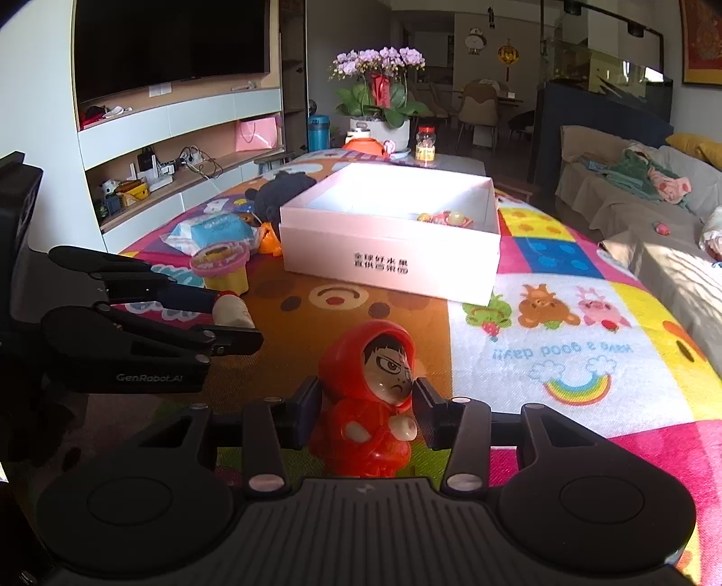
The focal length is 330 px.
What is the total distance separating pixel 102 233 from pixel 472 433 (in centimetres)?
181.1

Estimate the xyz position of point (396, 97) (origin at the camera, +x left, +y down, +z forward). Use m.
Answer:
(-0.127, -0.846, 1.192)

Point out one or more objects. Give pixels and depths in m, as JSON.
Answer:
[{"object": "flower pot", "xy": [379, 126], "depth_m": 1.191}, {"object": "sofa", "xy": [632, 199], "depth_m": 0.938}]

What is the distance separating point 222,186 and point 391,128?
131.0cm

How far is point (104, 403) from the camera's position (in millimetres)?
186

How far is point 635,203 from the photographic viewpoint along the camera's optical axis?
0.905 meters

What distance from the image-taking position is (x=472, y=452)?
0.220 feet

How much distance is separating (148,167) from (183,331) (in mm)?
2136

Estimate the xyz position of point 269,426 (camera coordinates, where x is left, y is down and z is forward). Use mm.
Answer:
(24, 31, 79)

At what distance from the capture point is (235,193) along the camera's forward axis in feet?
1.764

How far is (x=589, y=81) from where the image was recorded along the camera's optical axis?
154.4 centimetres

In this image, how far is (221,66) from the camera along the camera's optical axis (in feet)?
5.596

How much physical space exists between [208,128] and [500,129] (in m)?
3.359

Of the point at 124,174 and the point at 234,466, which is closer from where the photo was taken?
the point at 234,466

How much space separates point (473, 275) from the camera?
27.3 cm

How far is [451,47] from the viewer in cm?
425.7

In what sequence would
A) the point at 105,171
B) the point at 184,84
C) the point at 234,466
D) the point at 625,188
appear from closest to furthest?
the point at 234,466 → the point at 625,188 → the point at 105,171 → the point at 184,84

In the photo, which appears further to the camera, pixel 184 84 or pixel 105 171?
pixel 184 84
